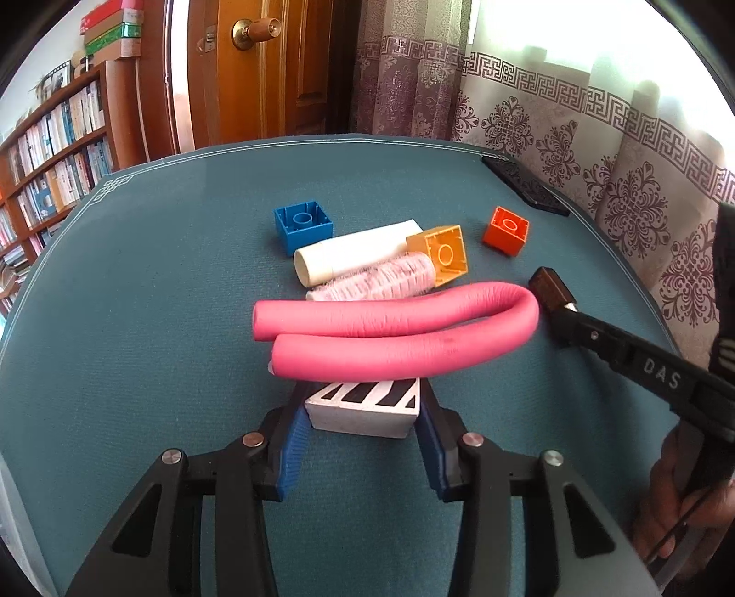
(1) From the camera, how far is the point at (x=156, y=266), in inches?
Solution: I'd say 6.7 in.
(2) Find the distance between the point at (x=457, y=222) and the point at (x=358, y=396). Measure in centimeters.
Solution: Roughly 19.9 cm.
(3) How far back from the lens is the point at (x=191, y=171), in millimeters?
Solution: Maybe 286 mm.
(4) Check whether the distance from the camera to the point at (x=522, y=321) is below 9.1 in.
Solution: yes
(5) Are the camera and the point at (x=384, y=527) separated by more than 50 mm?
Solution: yes
